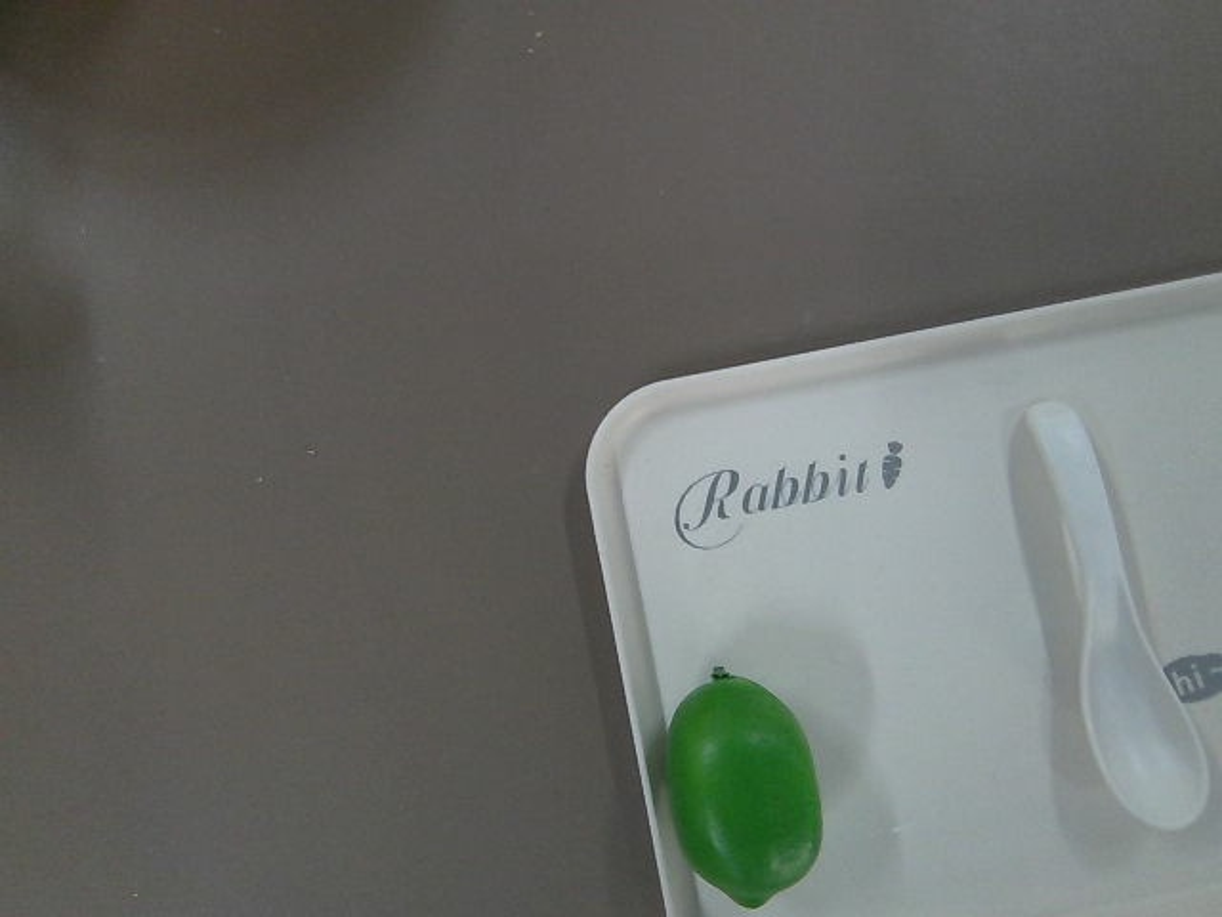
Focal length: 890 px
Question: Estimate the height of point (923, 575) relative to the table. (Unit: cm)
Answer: 0 centimeters

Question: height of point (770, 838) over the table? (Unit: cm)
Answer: 4 centimeters

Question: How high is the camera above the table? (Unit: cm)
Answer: 33 centimeters

